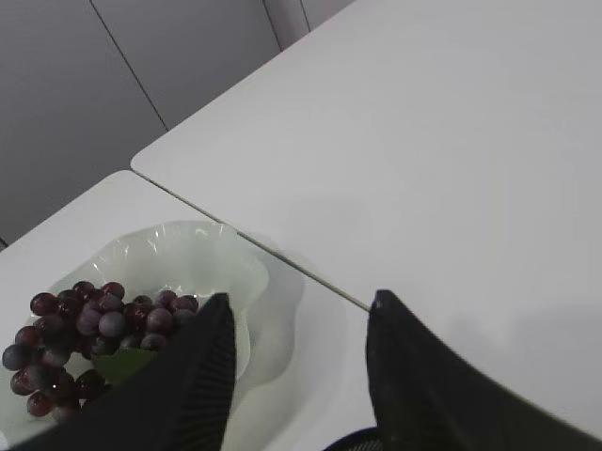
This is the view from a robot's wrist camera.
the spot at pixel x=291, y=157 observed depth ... 57 cm.
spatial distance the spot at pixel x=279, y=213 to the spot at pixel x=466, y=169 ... 19 cm.
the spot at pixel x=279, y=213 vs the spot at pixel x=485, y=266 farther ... The spot at pixel x=279, y=213.
